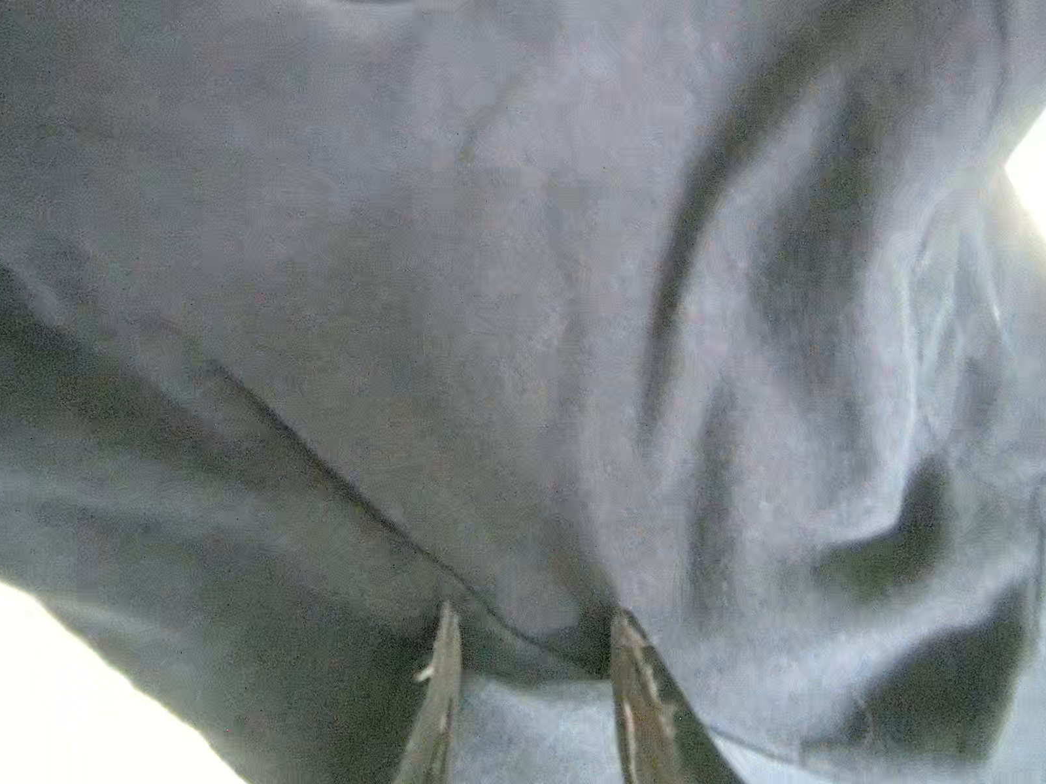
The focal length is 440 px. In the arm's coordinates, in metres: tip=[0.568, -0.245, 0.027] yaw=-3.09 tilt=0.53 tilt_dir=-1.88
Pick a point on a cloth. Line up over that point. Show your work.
Cloth: pixel (539, 311)
Where the gripper would land: (532, 627)
Error right in the image ≈ 0.001 m
Error up in the image ≈ 0.065 m
Image right, in the arm's axes = (cos(yaw), sin(yaw)) = (cos(-3.09), sin(-3.09)) = (-0.999, -0.052)
Image up, in the arm's axes = (-sin(yaw), cos(yaw)) = (0.052, -0.999)
Move = error right × image right + error up × image up = 0.001 × (-0.999, -0.052) + 0.065 × (0.052, -0.999) = (0.002, -0.065) m
Goal = tip + move = (0.568, -0.245) + (0.002, -0.065) = (0.570, -0.310) m
Length of the move = √(0.002² + (-0.065)²) = 0.065 m
Lined up to begin with (within 0.02 m)? 0.065 ≥ 0.02, so no
